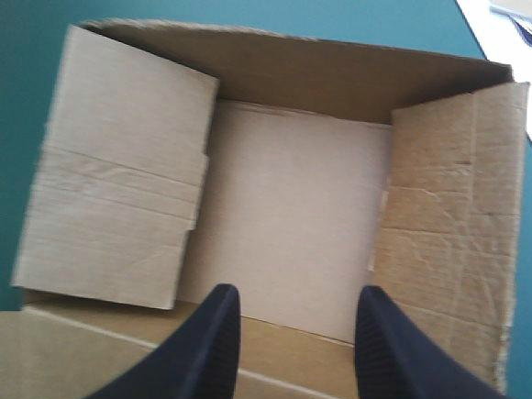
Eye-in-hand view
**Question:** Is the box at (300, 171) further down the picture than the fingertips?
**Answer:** No

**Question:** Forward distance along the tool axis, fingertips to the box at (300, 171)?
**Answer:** About 253 mm

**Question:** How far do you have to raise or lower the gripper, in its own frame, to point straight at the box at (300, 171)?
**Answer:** Down: 38 mm

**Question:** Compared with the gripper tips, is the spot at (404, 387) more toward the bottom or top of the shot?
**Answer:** Bottom

